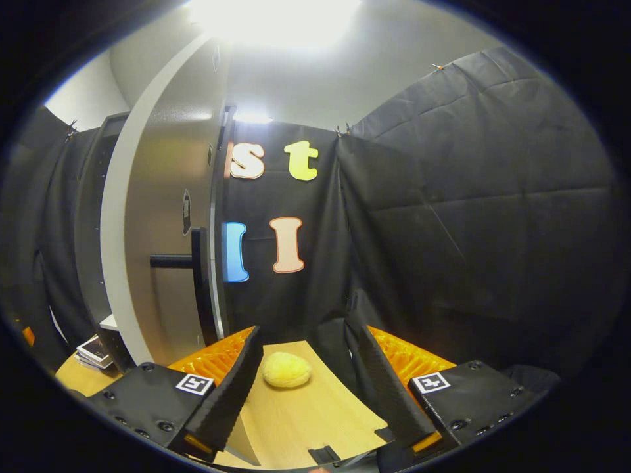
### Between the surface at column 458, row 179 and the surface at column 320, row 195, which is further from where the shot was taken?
surface at column 320, row 195

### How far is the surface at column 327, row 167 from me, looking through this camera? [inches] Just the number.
46.9

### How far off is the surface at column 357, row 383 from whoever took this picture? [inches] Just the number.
33.7

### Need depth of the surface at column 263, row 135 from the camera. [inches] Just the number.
39.9

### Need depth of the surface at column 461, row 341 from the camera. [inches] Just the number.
18.3

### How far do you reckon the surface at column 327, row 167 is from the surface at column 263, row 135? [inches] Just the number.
17.1

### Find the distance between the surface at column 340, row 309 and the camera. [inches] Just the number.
42.5

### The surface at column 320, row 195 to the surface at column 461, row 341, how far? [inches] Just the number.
40.6

